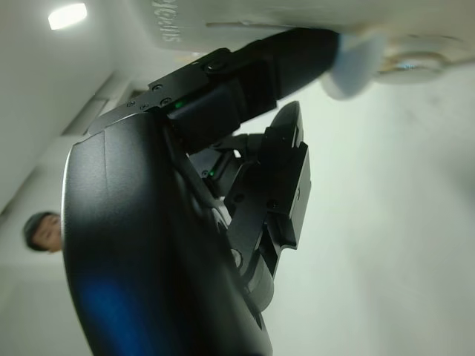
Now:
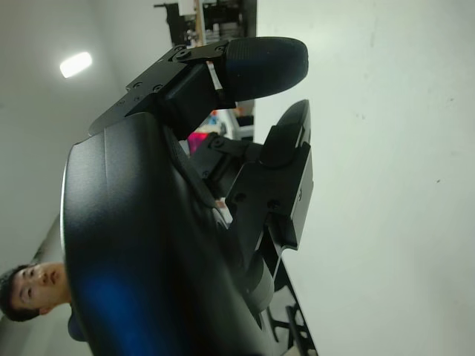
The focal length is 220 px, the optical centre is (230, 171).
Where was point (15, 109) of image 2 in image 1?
out of view
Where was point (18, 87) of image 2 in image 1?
out of view
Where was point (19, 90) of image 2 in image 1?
out of view
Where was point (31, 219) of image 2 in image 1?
out of view
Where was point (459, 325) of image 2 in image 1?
out of view
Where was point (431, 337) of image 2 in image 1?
out of view
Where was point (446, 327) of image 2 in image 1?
out of view
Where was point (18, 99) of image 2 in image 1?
out of view
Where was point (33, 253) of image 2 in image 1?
out of view
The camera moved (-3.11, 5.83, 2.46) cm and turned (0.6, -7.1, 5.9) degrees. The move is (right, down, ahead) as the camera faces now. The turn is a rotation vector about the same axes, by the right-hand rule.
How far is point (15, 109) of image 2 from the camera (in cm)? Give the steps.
In image 1: out of view, so can't triangulate
Estimated depth ≈ 221.9 cm
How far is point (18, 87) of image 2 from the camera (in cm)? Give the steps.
In image 1: out of view, so can't triangulate
Estimated depth ≈ 222.8 cm
